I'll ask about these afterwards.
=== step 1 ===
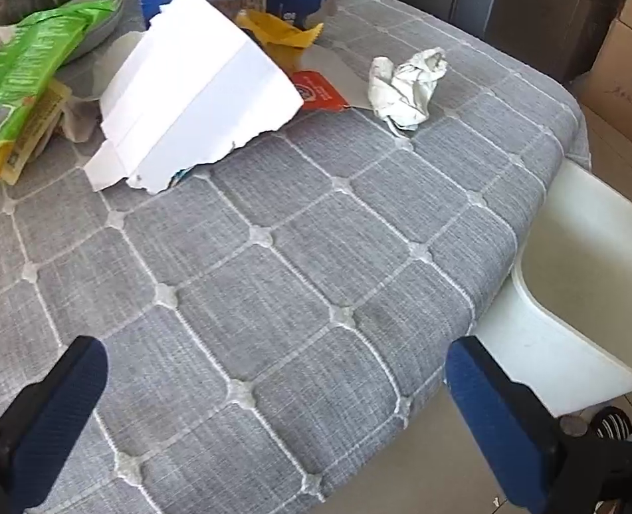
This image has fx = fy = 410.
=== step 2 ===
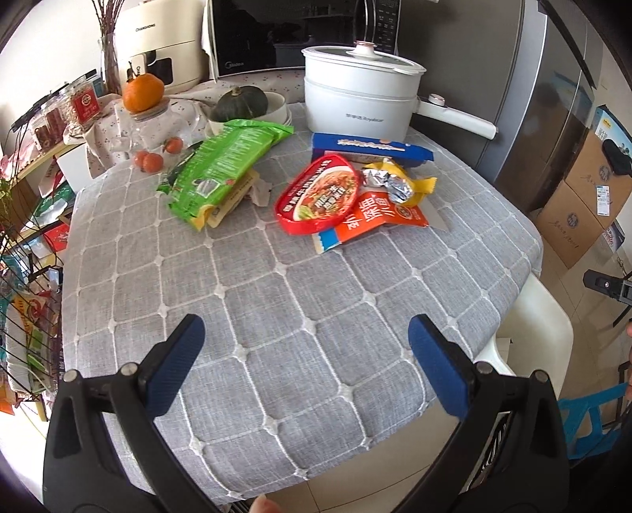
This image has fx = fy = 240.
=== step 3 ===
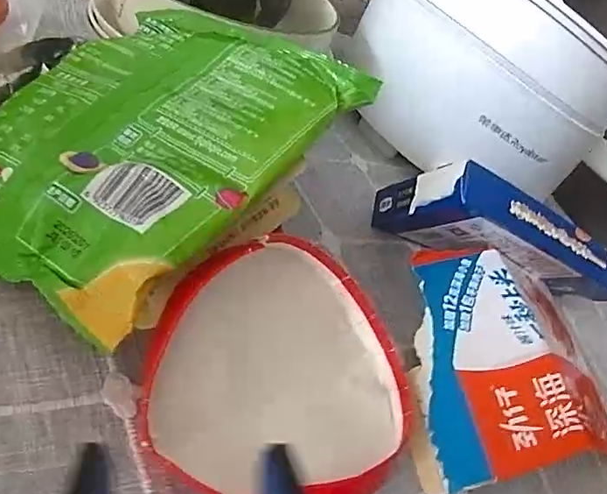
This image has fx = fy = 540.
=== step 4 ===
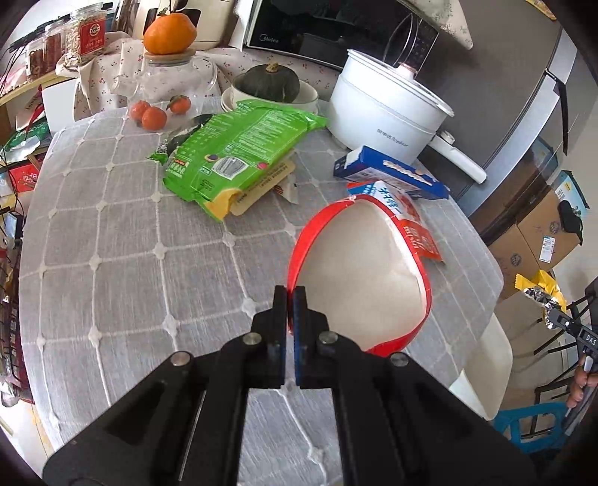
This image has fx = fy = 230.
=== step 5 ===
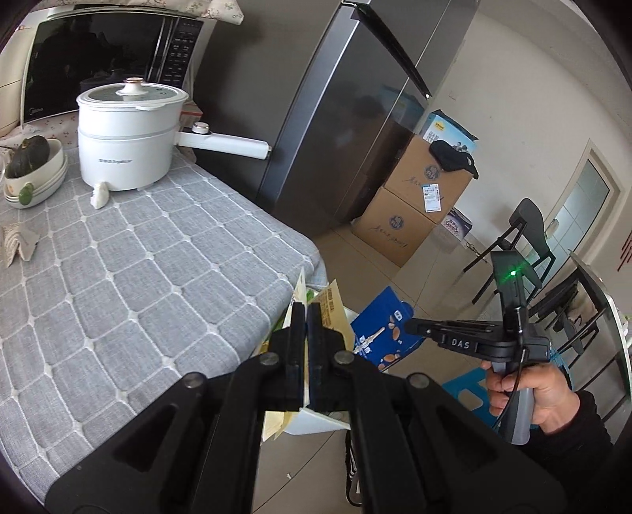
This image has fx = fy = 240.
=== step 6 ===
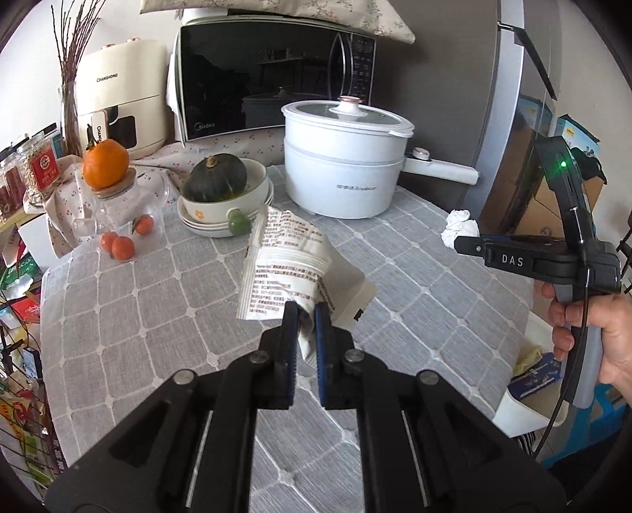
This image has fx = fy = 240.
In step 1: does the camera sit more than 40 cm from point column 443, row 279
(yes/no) no
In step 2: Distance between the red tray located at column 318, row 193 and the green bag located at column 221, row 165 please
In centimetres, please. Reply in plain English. Just about 11.8 cm.
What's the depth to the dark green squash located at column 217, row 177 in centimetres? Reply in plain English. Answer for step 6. 31.2 cm, roughly.
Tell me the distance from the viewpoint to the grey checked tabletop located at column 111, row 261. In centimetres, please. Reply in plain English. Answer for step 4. That's 15.2 cm.
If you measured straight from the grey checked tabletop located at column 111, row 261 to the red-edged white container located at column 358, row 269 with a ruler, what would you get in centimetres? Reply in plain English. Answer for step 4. Roughly 19.6 cm in a straight line.
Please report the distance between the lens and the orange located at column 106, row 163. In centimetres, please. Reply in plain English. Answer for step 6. Depth: 21.5 cm.
